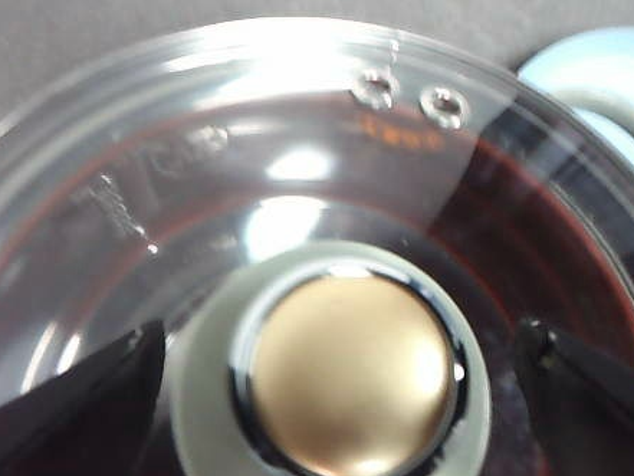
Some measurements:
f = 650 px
[request] Which one's further back, the spot at pixel (538, 46) or the knob @ (344, 393)?
A. the knob @ (344, 393) B. the spot at pixel (538, 46)
[reply] B
[request] distance from camera to the spot at pixel (177, 138)?
A. 5.1in B. 26.9in C. 15.4in D. 8.8in
[reply] D
[request] Distance of the knob @ (344, 393) relative to the spot at pixel (329, 36)?
A. 5.3in B. 2.6in
[reply] A
[request] Please compute the straight-line distance between the spot at pixel (246, 87) and the spot at pixel (164, 46).
A. 1.8in B. 1.1in
[reply] B
[request] Tell me the distance between the spot at pixel (538, 46) and the spot at pixel (259, 426).
A. 8.5in B. 5.4in C. 13.4in D. 21.2in
[reply] C
